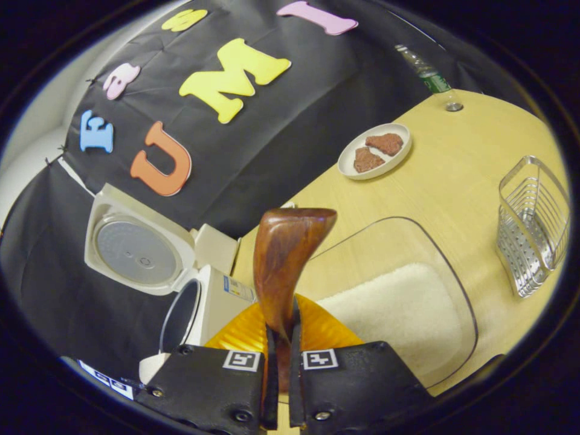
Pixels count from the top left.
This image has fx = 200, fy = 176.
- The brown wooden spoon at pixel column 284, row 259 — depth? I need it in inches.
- 3.0 inches
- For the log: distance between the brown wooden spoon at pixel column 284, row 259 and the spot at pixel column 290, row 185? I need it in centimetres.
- 63.1 centimetres
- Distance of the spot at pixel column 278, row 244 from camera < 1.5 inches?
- nope
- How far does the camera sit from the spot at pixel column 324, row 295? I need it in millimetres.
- 294 millimetres
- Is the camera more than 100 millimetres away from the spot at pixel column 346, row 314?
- yep
